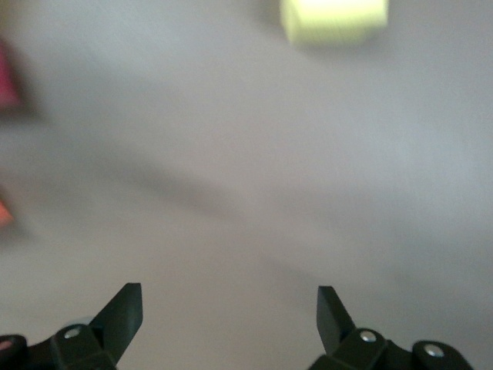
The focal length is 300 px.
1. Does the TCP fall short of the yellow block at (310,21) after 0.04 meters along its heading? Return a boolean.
True
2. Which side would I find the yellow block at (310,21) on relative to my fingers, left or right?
Right, no doubt.
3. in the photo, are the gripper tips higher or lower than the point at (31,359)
The gripper tips are higher in the photo.
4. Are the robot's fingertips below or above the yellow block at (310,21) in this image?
The robot's fingertips appear below the yellow block at (310,21) in the image.
